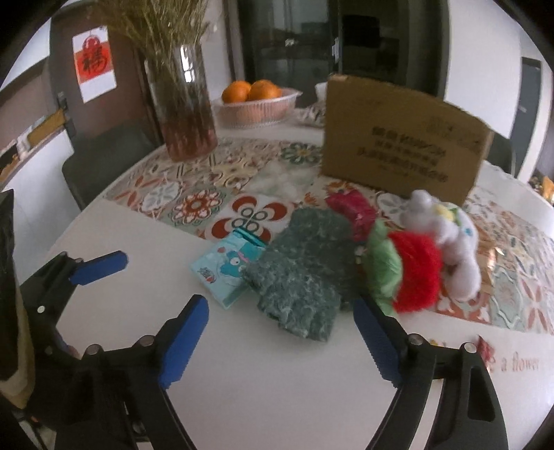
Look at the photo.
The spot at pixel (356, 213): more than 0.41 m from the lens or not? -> no
